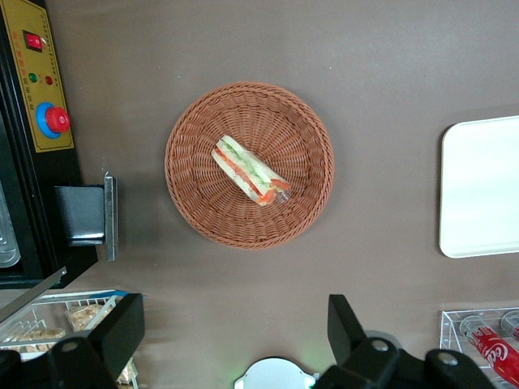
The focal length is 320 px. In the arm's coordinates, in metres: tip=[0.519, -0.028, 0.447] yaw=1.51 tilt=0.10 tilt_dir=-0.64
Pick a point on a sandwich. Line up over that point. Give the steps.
Sandwich: pixel (250, 169)
Going straight down, the gripper lands at: (263, 179)
Error right in the image ≈ -0.022 m
Error up in the image ≈ 0.013 m
Image right, in the arm's axes = (cos(yaw), sin(yaw)) = (cos(1.51), sin(1.51)) = (0.061, 0.998)
Image up, in the arm's axes = (-sin(yaw), cos(yaw)) = (-0.998, 0.061)
Move = error right × image right + error up × image up = -0.022 × (0.061, 0.998) + 0.013 × (-0.998, 0.061) = (-0.014, -0.021) m
Goal = tip + move = (0.519, -0.028) + (-0.014, -0.021) = (0.505, -0.049) m
Distance to move = √((-0.014)² + (-0.021)²) = 0.025 m
Already lined up (within 0.02 m)? 0.025 ≥ 0.02, so no
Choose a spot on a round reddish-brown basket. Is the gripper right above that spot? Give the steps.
Round reddish-brown basket: pixel (203, 220)
Going straight down, the gripper lands at: (263, 179)
Error right in the image ≈ -0.117 m
Error up in the image ≈ -0.091 m
Image right, in the arm's axes = (cos(yaw), sin(yaw)) = (cos(1.51), sin(1.51)) = (0.061, 0.998)
Image up, in the arm's axes = (-sin(yaw), cos(yaw)) = (-0.998, 0.061)
Move = error right × image right + error up × image up = -0.117 × (0.061, 0.998) + (-0.091) × (-0.998, 0.061) = (0.084, -0.122) m
Goal = tip + move = (0.519, -0.028) + (0.084, -0.122) = (0.603, -0.150) m
Distance to move = √(0.084² + (-0.122)²) = 0.148 m
Lined up (within 0.02 m)? 0.148 ≥ 0.02, so no
